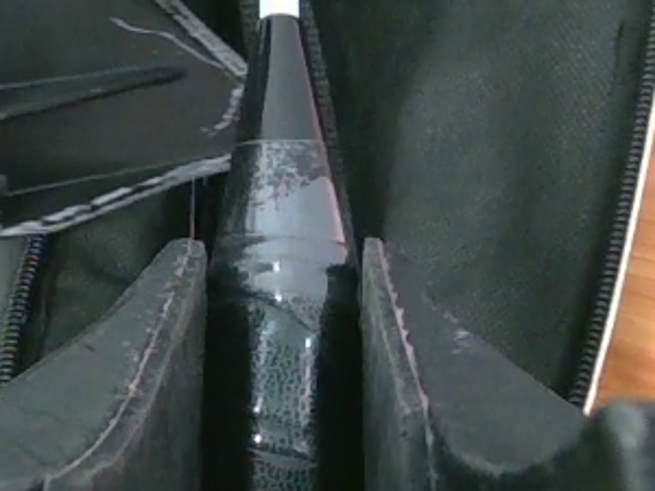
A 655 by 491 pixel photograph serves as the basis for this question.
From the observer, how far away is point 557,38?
201 millimetres

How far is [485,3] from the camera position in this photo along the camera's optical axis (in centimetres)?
20.6

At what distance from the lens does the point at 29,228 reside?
0.579 ft

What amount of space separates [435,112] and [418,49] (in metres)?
0.015

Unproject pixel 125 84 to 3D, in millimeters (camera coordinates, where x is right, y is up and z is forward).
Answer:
(-41, 33, 188)

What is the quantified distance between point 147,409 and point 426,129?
137mm

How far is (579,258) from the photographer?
197mm

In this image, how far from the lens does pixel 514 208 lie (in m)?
0.203

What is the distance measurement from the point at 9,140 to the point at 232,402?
0.260 feet

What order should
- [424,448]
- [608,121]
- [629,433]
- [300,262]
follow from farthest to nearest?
1. [608,121]
2. [300,262]
3. [424,448]
4. [629,433]

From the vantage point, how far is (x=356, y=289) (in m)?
0.136

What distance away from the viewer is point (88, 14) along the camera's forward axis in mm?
179

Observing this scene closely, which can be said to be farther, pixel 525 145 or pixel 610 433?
pixel 525 145

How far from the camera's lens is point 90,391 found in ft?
0.289

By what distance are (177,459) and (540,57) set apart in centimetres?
13.3

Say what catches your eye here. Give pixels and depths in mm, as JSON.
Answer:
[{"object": "racket", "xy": [280, 160], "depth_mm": 142}]

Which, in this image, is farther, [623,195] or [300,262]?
[623,195]

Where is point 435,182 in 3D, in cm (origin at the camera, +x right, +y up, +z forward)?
(2.4, 1.5, 20.9)
